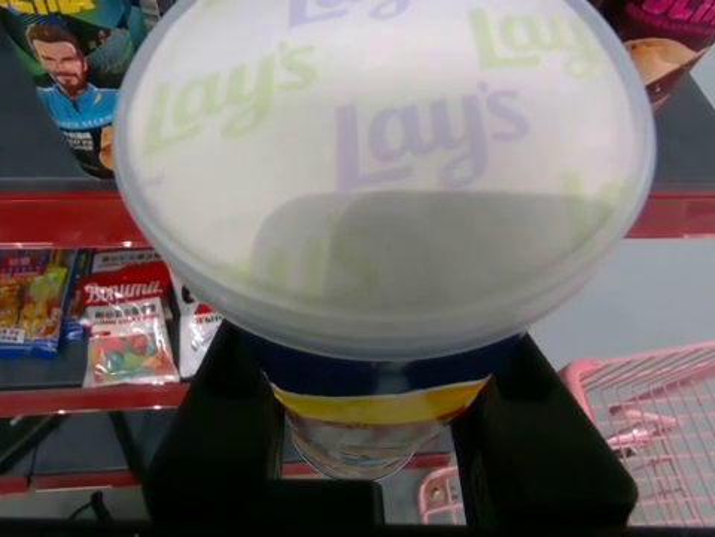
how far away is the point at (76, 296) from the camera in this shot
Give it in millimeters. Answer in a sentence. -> The depth is 684 mm.
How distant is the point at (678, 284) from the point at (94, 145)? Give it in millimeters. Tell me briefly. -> 1660 mm or so.
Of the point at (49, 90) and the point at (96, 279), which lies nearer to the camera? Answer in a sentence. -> The point at (49, 90) is closer.
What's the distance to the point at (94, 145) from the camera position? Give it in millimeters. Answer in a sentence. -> The camera is 288 mm from the point at (94, 145).
